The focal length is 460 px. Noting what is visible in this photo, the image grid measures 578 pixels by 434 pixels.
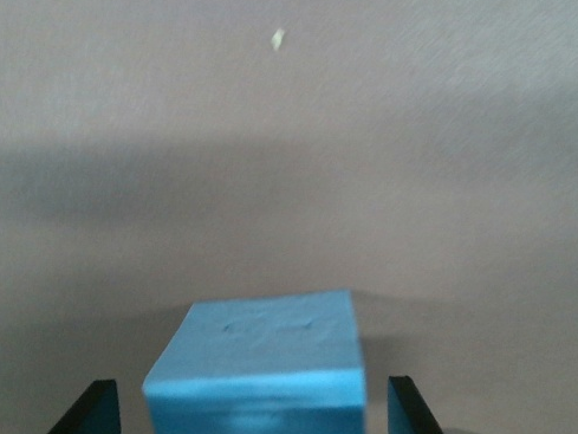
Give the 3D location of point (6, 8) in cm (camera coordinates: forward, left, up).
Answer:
(16.2, 10.2, 7.5)

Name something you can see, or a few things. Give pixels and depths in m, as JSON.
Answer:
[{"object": "blue block", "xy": [259, 402], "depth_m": 0.124}]

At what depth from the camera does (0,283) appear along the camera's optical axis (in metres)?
0.186

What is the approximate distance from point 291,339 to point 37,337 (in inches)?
4.63

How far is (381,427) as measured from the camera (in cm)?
19.0

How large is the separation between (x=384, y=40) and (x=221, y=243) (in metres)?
0.094

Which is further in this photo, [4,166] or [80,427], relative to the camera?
[4,166]

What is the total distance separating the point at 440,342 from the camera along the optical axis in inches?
7.13

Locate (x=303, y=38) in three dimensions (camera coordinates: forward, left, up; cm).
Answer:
(15.9, -0.5, 6.2)

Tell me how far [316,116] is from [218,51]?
0.137 ft

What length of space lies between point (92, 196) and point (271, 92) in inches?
3.13

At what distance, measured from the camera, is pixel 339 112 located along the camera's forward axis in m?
0.164

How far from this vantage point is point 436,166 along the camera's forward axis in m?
0.166

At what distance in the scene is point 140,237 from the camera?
178 millimetres

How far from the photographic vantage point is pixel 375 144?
166 millimetres

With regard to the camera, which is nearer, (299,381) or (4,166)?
(299,381)

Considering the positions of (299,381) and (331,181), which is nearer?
(299,381)

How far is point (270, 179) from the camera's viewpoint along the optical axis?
0.561 feet
